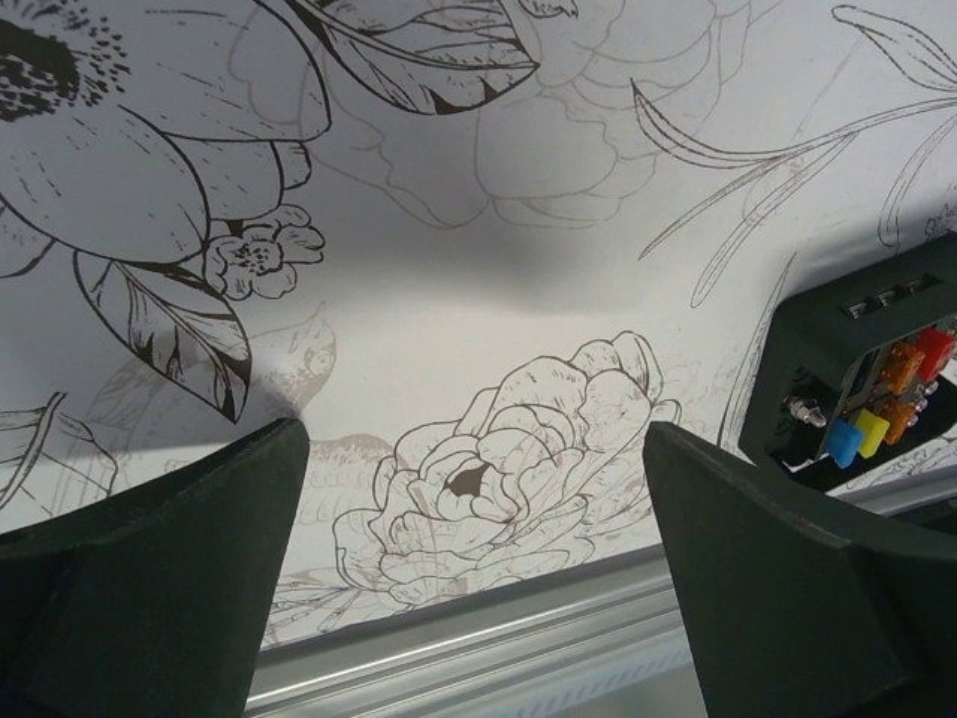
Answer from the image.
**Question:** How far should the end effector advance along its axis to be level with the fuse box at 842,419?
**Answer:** 1.7 inches

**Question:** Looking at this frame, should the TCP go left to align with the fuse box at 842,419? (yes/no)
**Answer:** No

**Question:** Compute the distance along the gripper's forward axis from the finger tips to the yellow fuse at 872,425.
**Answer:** 1.6 inches

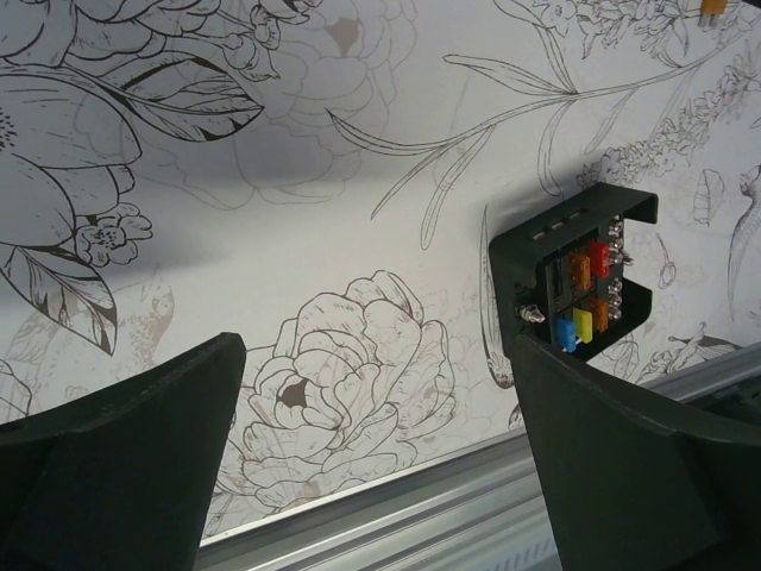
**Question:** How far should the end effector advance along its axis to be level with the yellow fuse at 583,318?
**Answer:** 2.6 inches

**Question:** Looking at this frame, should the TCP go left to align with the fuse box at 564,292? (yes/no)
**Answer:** No

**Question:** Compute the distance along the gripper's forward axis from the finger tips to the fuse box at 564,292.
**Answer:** 2.9 inches

